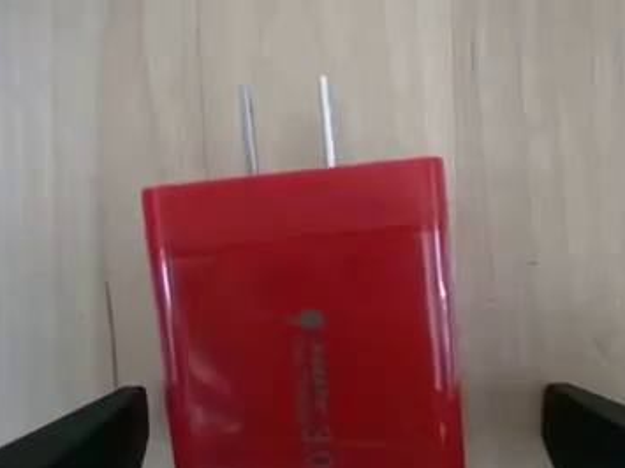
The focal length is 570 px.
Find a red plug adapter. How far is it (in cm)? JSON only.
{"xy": [298, 255], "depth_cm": 8.1}
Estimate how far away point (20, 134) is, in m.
0.11
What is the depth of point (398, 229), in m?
0.08
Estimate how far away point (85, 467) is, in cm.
8.1
